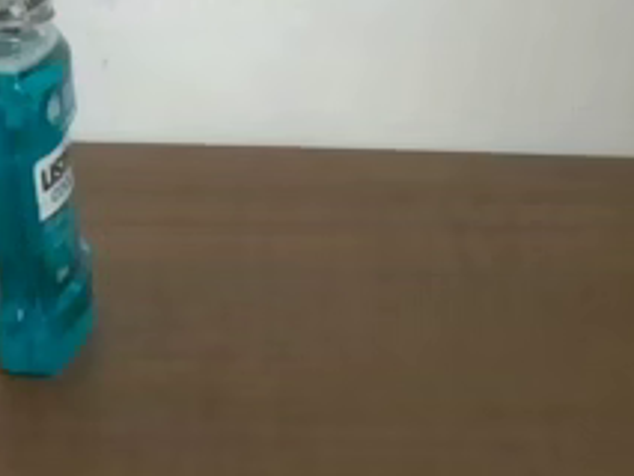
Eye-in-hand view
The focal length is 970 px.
[request] How much farther off is the surface at 305,322 than the surface at 501,447?
[a] 1.5 inches
[b] 2.8 inches
[reply] [b]
[request] How much farther off is the surface at 391,385 than the surface at 28,111?
[a] 4.1 inches
[b] 6.6 inches
[c] 1.6 inches
[d] 2.5 inches
[reply] [d]
[request] How much farther off is the surface at 183,63 than the surface at 132,409?
[a] 8.7 inches
[b] 16.9 inches
[c] 4.4 inches
[d] 2.3 inches
[reply] [a]
[request] I want to know how far the surface at 63,287 is from the camera.
[a] 15.5 inches
[b] 8.4 inches
[reply] [a]
